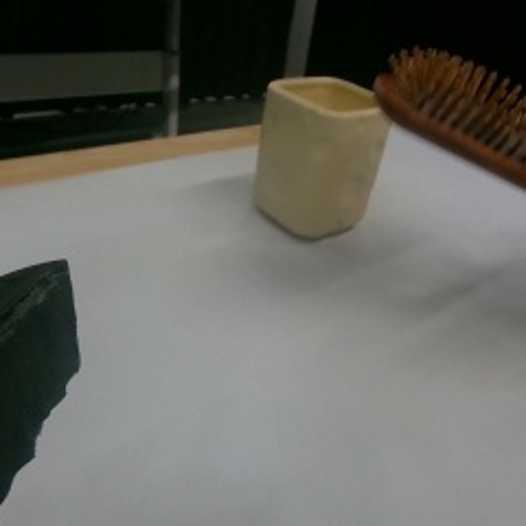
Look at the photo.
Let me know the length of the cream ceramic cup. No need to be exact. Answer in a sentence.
The maximum extent of the cream ceramic cup is roughly 144 mm.

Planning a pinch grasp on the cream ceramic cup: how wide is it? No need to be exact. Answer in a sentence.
The breadth of the cream ceramic cup is about 94 mm.

